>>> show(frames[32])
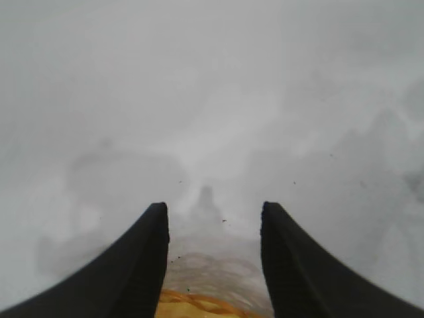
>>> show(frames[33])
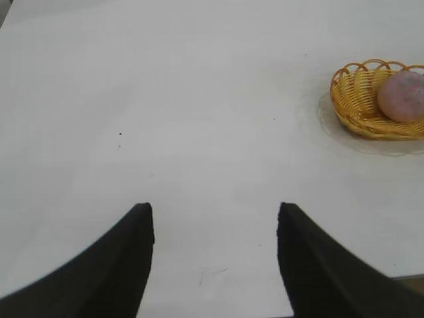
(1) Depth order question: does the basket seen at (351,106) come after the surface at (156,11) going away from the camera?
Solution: No.
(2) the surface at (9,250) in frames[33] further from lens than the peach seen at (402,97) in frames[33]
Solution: No.
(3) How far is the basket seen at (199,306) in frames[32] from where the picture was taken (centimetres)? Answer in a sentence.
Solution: Relative to the camera, the basket seen at (199,306) in frames[32] sits at a depth of 23.7 centimetres.
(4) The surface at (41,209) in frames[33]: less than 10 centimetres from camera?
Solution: No.
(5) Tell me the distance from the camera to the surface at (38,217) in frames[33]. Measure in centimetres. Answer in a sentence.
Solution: The distance between the lens and the surface at (38,217) in frames[33] is 34.1 centimetres.
